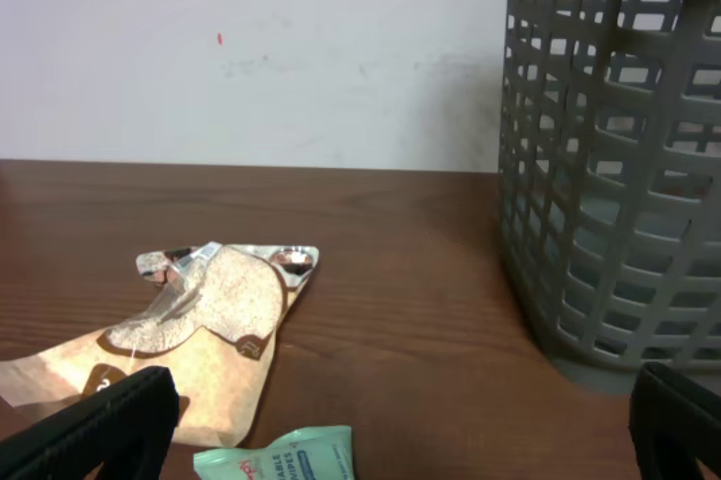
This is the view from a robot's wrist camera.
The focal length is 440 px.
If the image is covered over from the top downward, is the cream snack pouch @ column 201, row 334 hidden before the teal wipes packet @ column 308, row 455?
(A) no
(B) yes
(B) yes
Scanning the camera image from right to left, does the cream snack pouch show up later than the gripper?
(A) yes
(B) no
(A) yes
